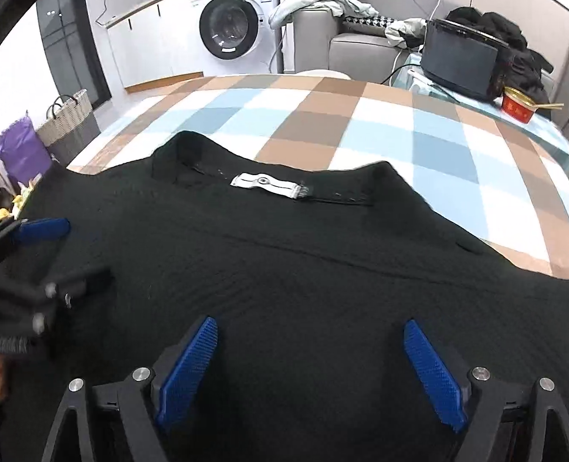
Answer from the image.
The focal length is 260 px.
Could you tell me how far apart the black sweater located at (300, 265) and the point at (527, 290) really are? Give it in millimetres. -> around 152mm
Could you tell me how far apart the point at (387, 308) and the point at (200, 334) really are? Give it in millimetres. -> around 92mm
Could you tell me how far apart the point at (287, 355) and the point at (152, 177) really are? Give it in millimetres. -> around 197mm
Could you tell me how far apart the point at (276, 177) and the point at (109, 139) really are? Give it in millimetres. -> around 342mm
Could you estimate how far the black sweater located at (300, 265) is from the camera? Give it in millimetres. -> around 143mm
